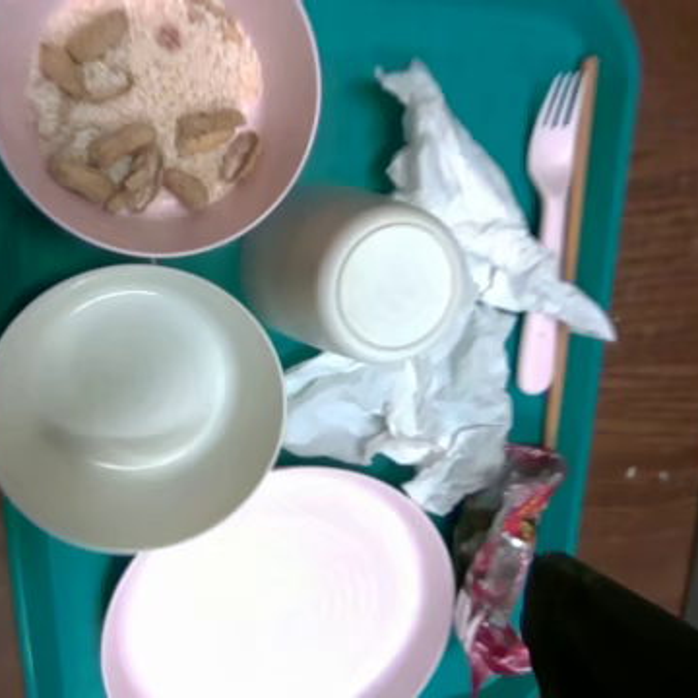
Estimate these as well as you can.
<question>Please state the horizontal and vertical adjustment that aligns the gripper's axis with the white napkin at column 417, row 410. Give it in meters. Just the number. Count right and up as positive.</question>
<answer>0.078, -0.090</answer>
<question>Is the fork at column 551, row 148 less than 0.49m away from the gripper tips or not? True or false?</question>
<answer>true</answer>
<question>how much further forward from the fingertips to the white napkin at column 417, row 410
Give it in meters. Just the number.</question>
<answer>0.194</answer>
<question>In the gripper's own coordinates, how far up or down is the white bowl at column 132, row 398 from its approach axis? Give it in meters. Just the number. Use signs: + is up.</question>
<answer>-0.075</answer>
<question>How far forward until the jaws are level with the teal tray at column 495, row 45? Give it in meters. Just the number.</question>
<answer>0.253</answer>
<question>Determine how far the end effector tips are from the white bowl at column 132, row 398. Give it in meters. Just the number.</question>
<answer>0.203</answer>
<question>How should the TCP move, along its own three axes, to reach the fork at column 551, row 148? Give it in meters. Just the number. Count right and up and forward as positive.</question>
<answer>0.143, 0.026, 0.247</answer>
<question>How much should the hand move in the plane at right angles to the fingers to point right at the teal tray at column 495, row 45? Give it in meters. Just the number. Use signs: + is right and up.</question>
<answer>0.110, 0.072</answer>
